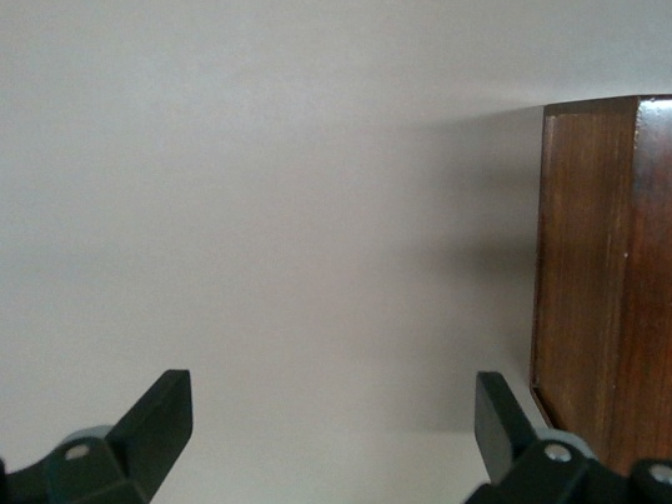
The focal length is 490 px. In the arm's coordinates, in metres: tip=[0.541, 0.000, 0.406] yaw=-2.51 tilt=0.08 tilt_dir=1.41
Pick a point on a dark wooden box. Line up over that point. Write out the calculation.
Dark wooden box: pixel (647, 340)
Where the gripper would land: (375, 215)
Offset right in the image: about 0.211 m
Offset up in the image: about -0.067 m
Image right, in the arm's axes = (cos(yaw), sin(yaw)) = (cos(-2.51), sin(-2.51)) = (-0.807, -0.590)
Image up, in the arm's axes = (-sin(yaw), cos(yaw)) = (0.590, -0.807)
Move = offset right * image right + offset up * image up = 0.211 * (-0.807, -0.590) + (-0.067) * (0.590, -0.807) = (-0.210, -0.070) m
Target = tip + move = (0.541, 0.000) + (-0.210, -0.070) = (0.331, -0.070) m
Length of the move = sqrt((-0.210)^2 + (-0.070)^2) = 0.221 m
Lined up to begin with (within 0.02 m)? 0.221 >= 0.02, so no
